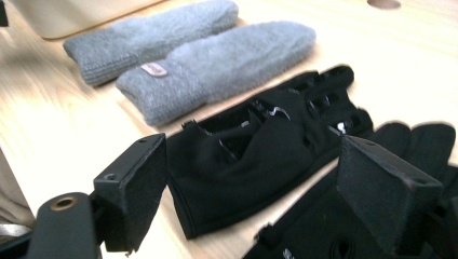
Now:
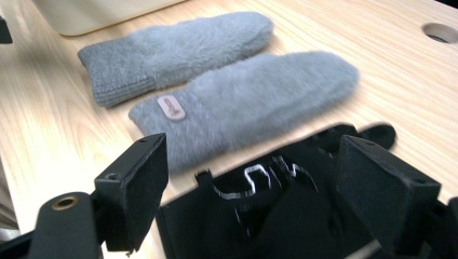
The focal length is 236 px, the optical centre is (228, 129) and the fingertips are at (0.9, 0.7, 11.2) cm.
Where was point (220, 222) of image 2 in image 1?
[208, 150]
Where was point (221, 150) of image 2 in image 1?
[203, 99]
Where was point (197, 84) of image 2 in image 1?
[175, 53]
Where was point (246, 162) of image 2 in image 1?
[225, 109]
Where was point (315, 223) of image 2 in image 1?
[293, 142]
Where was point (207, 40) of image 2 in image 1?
[181, 21]
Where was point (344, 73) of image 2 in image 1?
[302, 32]
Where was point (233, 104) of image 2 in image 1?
[209, 62]
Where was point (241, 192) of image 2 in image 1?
[224, 129]
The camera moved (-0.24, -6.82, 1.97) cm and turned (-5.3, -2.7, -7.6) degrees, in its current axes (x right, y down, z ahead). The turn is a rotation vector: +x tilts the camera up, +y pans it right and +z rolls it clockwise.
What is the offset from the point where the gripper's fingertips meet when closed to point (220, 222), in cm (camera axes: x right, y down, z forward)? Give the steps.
Same point in image 1: (208, 150)
Lens distortion: small
Corrected for the turn = (208, 150) rotated by (5.3, 2.7, 7.6) degrees = (218, 126)
Disparity in y = 126 − 222 = -96 px
Pixels from centre = 126 − 129 = -3 px
Depth = (focal length × move down − pixels from centre × move ahead) ÷ disparity = (236 × (-6.82) − (-3) × 1.97) ÷ (-96) = (-1609.52 − (-5.91)) ÷ (-96) = -1603.61 ÷ (-96) = 16.7 cm
Right of the camera = (x − centre x) × depth ÷ focal length = (220 − 228) × 16.7 ÷ 236 = -0.6 cm
Down from the camera = (y − centre y) × depth ÷ focal length = (222 − 129) × 16.7 ÷ 236 = 6.6 cm
From the fingertips = (right, down, depth) − fingertips = (-0.6, 6.6, 16.7) − (0.9, 0.7, 11.2) = (-1.5, 5.9, 5.5) cm
Would closing now pinch that exact spot? no
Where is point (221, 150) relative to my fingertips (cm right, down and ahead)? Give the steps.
Same point in image 1: (203, 99)
Lens distortion: small
Corrected for the turn = (203, 99) rotated by (5.3, 2.7, 7.6) degrees = (220, 74)
Disparity in y = 74 − 150 = -76 px
Pixels from centre = 74 − 129 = -55 px
Depth = (focal length × move down − pixels from centre × move ahead) ÷ disparity = (236 × (-6.82) − (-55) × 1.97) ÷ (-76) = (-1609.52 − (-108.35)) ÷ (-76) = -1501.17 ÷ (-76) = 19.8 cm
Right of the camera = (x − centre x) × depth ÷ focal length = (221 − 228) × 19.8 ÷ 236 = -0.6 cm
Down from the camera = (y − centre y) × depth ÷ focal length = (150 − 129) × 19.8 ÷ 236 = 1.8 cm
From the fingertips = (right, down, depth) − fingertips = (-0.6, 1.8, 19.8) − (0.9, 0.7, 11.2) = (-1.5, 1.1, 8.6) cm
Would closing now pinch that exact spot? no
